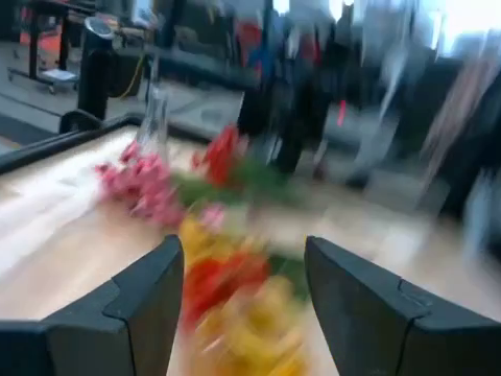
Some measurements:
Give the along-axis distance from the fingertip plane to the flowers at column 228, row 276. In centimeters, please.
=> about 16.0 centimetres
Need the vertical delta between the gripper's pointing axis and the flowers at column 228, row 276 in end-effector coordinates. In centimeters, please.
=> down: 11.8 centimetres
